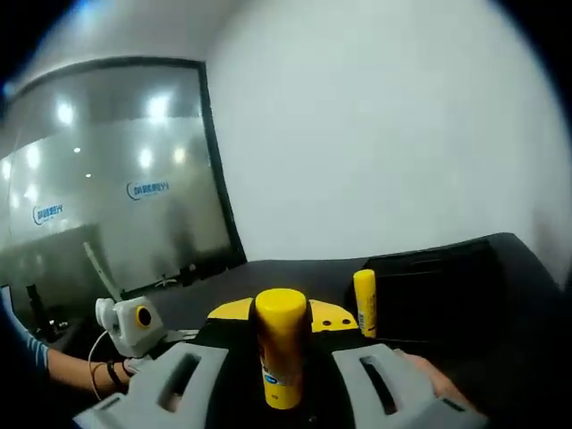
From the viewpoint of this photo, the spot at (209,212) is 1.023 meters away.
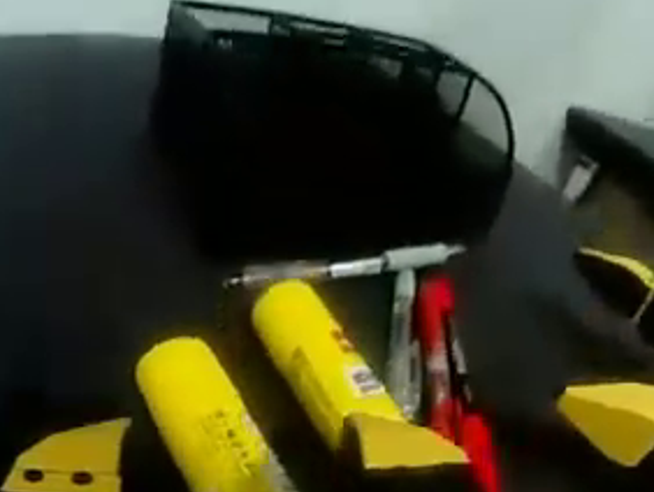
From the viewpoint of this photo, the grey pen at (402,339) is 0.226 meters away.
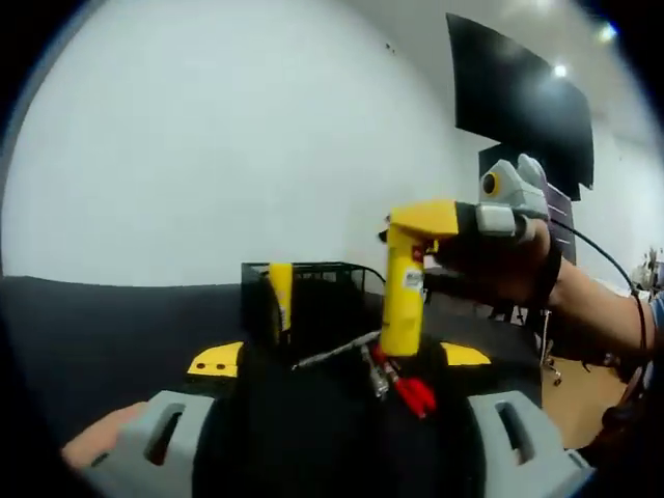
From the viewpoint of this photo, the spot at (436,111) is 1.251 meters away.
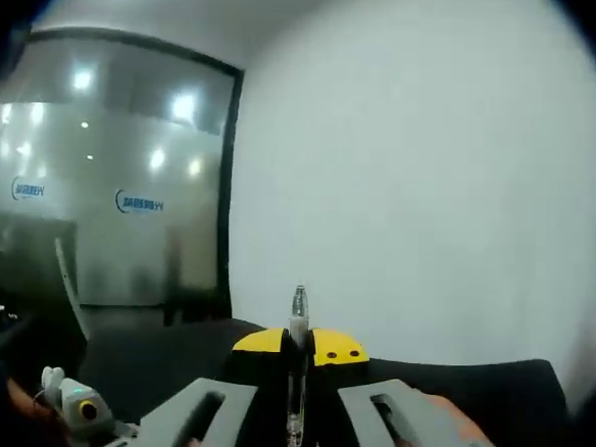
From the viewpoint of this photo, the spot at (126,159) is 0.715 meters away.
